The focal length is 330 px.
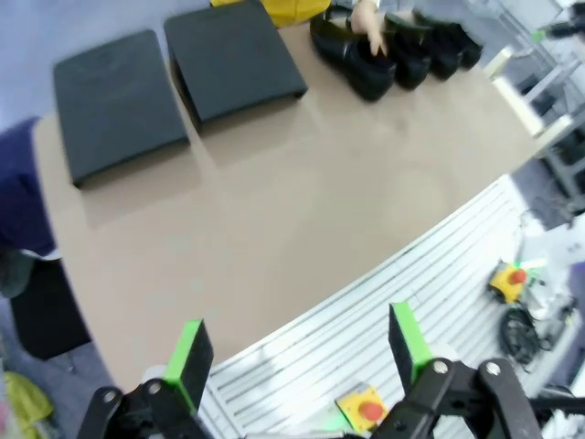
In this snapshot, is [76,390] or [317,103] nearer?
[317,103]

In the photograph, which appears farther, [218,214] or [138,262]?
[218,214]

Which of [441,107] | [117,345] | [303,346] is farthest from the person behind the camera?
[441,107]

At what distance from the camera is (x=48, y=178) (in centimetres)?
49.9

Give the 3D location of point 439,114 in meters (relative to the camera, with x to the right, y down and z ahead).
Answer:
(0.348, -0.269, 0.735)

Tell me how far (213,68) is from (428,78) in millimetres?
558

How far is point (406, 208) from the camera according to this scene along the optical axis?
0.623 m

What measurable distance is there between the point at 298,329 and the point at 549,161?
234.3 centimetres

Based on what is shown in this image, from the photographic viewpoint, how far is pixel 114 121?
47.8 centimetres

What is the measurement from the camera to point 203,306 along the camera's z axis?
0.494 metres

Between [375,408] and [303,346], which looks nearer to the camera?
[375,408]

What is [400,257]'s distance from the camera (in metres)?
0.743

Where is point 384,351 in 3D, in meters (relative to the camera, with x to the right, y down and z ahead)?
(0.188, 0.274, 0.666)

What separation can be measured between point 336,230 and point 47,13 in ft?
9.258

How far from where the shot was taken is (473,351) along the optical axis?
2.300 ft

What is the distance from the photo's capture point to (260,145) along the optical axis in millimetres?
605

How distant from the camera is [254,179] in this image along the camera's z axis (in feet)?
1.906

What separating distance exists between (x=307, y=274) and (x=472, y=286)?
48.3cm

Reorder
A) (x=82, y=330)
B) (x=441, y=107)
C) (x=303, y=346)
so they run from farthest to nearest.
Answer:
(x=82, y=330)
(x=441, y=107)
(x=303, y=346)

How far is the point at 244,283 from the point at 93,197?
0.311 meters

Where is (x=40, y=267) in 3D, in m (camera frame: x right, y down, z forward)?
(-0.890, 0.149, 0.901)

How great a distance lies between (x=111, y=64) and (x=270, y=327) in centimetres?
53.4

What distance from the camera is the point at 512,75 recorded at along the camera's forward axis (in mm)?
2401
